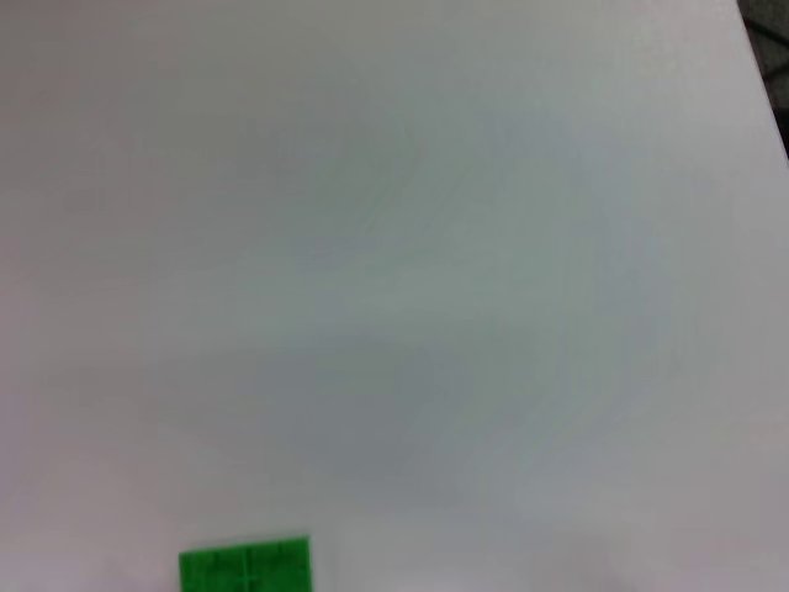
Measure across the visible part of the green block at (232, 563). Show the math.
Actual size ~ 3.3 cm
Edge pixels: (179, 563), (310, 563)
Apparent size = 310 - 179 = 131 px
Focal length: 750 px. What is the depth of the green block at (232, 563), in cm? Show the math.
Distance from the camera = focal length * actual size / apparent size = 750 * 3.3 / 131 = 18.9 cm
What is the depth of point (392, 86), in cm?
22.1
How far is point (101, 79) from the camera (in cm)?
21.8
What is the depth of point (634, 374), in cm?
20.8
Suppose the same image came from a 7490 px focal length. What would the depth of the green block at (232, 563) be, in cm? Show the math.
Distance from the camera = focal length * actual size / apparent size = 7490 * 3.3 / 131 = 188.7 cm
